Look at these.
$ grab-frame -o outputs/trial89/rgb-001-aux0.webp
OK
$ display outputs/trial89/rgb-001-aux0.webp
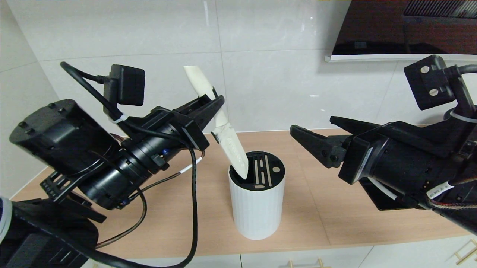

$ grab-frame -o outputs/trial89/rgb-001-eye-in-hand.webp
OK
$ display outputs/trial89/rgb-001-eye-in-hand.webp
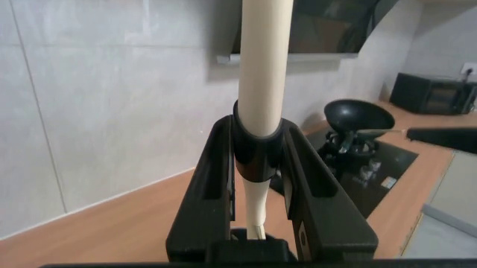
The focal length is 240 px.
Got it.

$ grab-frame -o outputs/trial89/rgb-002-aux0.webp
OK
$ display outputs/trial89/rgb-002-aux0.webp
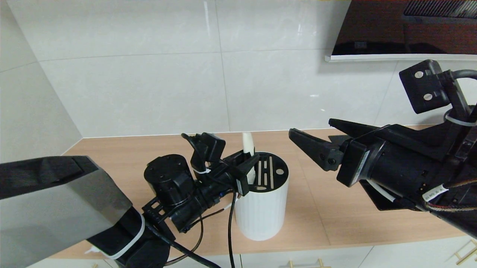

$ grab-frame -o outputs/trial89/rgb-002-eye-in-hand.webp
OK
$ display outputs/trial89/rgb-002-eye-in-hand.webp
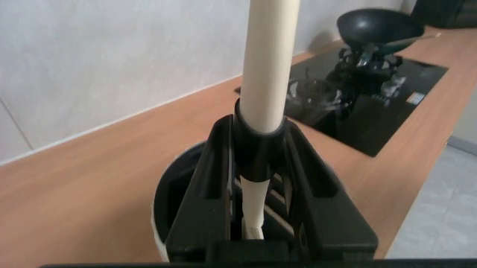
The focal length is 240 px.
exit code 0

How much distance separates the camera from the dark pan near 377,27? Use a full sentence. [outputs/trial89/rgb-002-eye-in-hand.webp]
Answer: In camera coordinates, the dark pan near 377,27 has a depth of 83.4 centimetres.
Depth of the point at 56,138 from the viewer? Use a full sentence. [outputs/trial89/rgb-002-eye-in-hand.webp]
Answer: In camera coordinates, the point at 56,138 has a depth of 49.5 centimetres.
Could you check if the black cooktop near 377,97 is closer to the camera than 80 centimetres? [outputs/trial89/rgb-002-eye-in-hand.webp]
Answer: yes
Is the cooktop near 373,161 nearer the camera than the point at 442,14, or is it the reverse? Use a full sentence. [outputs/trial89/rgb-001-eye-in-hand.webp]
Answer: Comparing the cooktop near 373,161 and the point at 442,14, the smaller distance from the camera belongs to the cooktop near 373,161.
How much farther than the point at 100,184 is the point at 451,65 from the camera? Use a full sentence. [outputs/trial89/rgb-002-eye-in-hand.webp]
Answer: The point at 451,65 is more remote from the camera than the point at 100,184 by 42.3 centimetres.
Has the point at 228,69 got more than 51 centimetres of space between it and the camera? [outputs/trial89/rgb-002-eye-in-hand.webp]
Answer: yes
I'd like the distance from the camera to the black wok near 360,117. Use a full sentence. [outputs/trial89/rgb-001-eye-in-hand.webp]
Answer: The distance between the lens and the black wok near 360,117 is 100.1 centimetres.
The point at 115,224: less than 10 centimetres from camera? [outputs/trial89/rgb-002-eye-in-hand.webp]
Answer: no
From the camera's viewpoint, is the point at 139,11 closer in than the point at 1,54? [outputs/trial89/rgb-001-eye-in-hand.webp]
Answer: no
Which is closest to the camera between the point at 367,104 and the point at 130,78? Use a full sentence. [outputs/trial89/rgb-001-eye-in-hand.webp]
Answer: Looking at the point at 367,104 and the point at 130,78, the camera sits closer to the point at 130,78.
